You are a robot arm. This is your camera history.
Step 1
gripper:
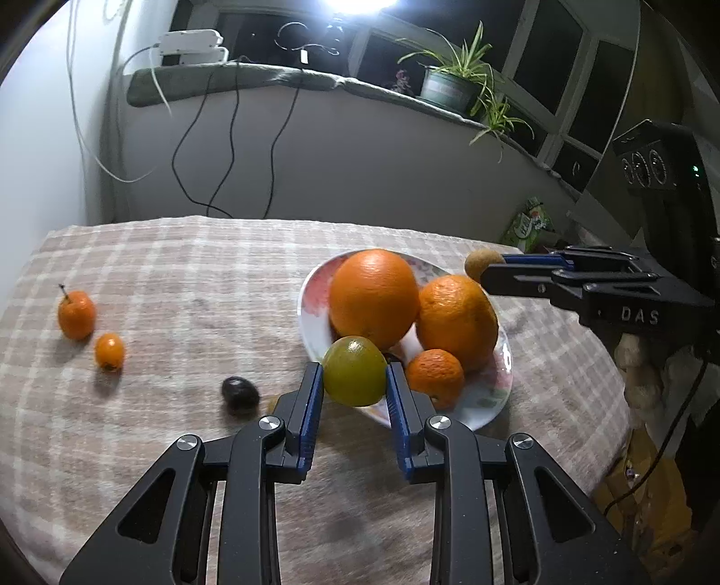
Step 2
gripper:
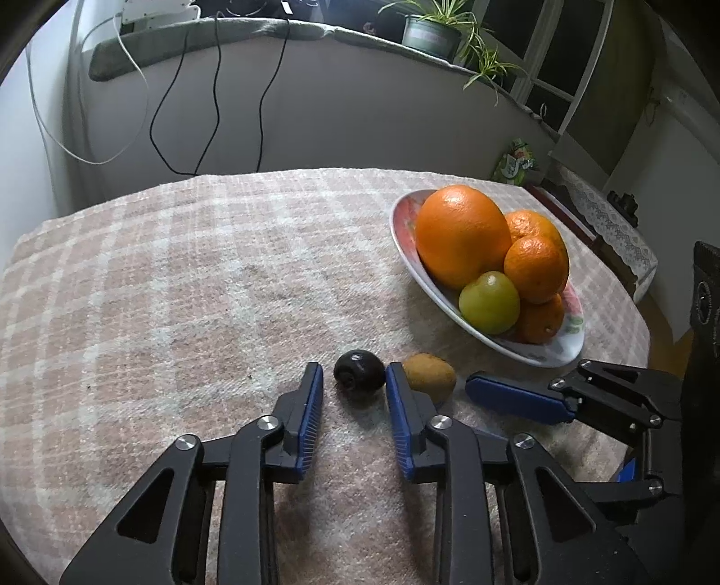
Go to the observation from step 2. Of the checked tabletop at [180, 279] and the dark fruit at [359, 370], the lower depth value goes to the dark fruit.
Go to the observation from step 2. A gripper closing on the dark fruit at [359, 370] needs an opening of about 2 cm.
